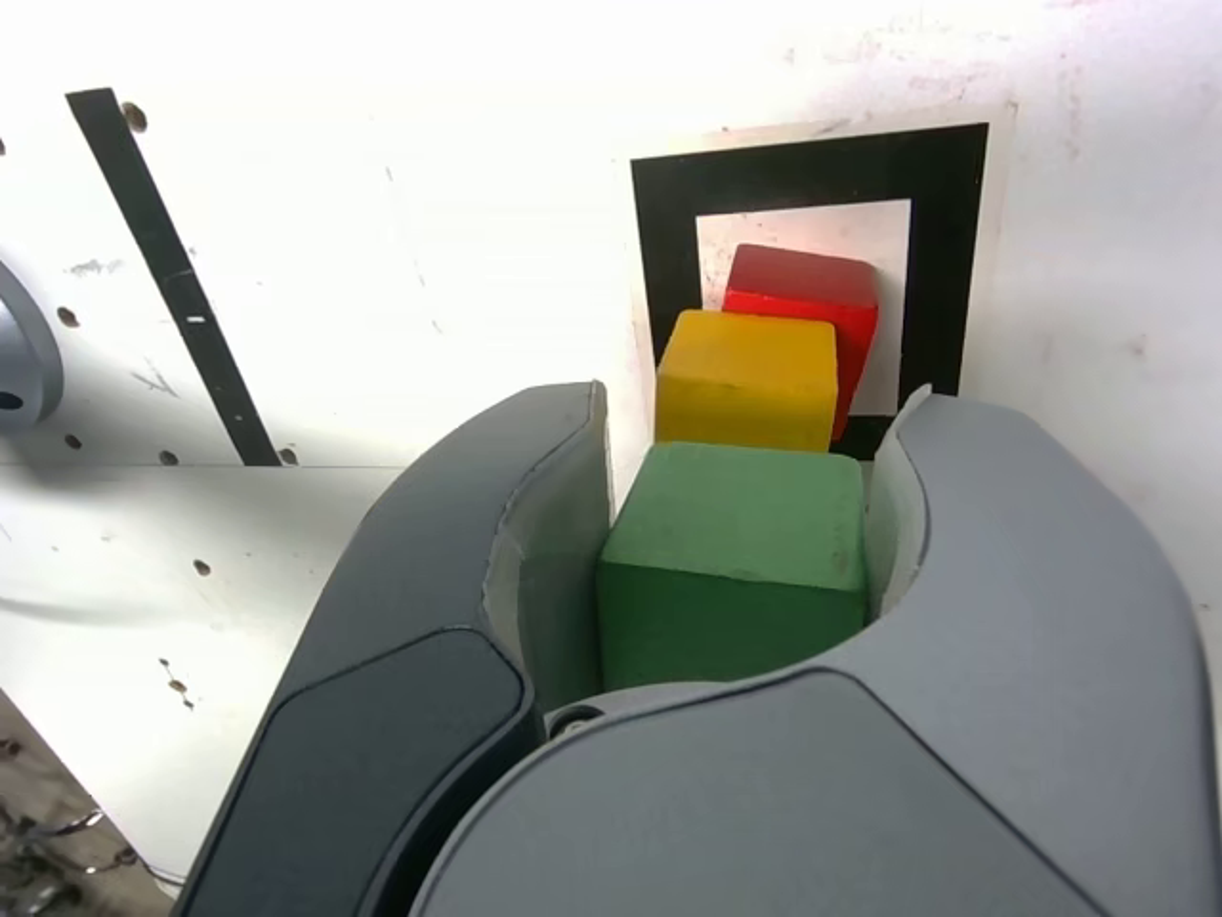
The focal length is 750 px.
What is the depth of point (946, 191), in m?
0.206
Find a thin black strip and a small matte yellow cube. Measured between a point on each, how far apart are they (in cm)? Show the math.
Thin black strip: pixel (96, 109), depth ≈ 25.0 cm
Small matte yellow cube: pixel (745, 381), depth ≈ 16.4 cm
Offset in the image plane ≈ 22.7 cm
Depth offset = 25.0 - 16.4 = 8.6 cm
Straight-line distance = sqrt(offset in the image plane^2 + depth offset^2) = sqrt(22.7^2 + 8.6^2) = 24.3 cm
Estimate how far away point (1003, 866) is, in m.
0.049
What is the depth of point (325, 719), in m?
0.068
